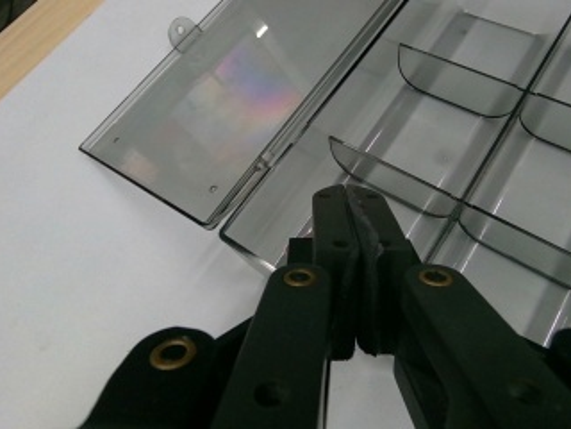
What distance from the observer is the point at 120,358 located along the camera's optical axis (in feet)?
0.562

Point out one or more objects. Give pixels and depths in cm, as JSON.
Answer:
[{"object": "lid", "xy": [232, 108], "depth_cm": 21.4}, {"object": "box", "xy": [511, 168], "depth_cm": 16.1}]

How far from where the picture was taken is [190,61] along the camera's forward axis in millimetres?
237

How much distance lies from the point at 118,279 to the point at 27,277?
1.93 inches

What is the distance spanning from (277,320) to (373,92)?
0.155 meters

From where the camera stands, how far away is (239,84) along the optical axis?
0.220 meters

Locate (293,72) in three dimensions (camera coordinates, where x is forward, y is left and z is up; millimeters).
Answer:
(215, -5, 79)

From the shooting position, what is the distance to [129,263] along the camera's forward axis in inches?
7.48

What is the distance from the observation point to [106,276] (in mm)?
190

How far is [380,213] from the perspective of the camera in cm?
9.5

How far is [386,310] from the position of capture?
0.270 feet

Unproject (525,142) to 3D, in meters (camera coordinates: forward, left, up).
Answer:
(0.165, -0.108, 0.033)

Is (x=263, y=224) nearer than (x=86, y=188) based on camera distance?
Yes

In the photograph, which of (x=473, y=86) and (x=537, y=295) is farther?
(x=473, y=86)

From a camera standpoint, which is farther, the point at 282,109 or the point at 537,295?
the point at 282,109

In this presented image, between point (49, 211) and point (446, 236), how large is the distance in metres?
0.199

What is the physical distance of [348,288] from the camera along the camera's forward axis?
3.29 inches

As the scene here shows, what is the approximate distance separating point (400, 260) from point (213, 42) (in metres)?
0.207
